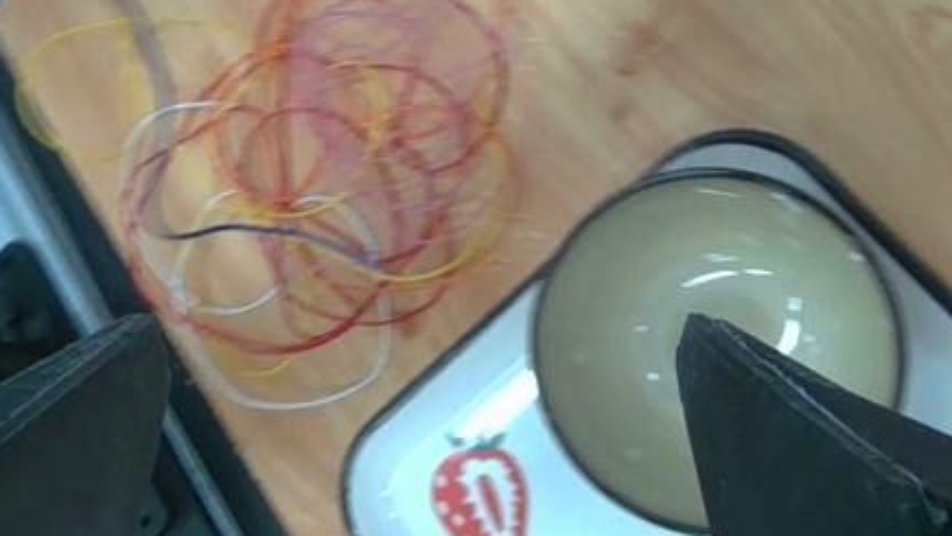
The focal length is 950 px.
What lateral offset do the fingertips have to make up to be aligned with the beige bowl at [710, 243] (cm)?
11.2 cm right.

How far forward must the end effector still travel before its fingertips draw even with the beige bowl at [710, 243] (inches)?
5.8 in.

